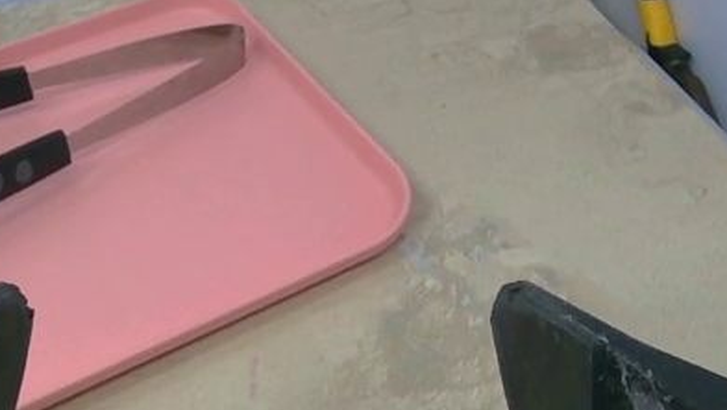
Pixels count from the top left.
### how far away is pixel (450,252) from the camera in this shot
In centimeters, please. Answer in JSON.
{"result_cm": 32.4}

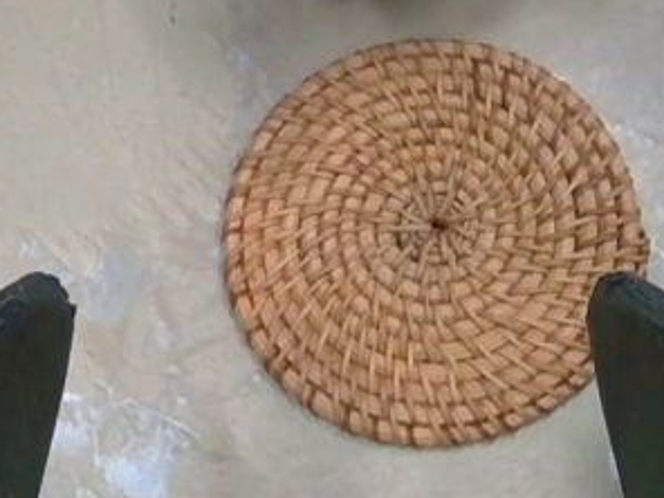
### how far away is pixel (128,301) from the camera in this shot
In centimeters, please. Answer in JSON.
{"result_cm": 25.8}

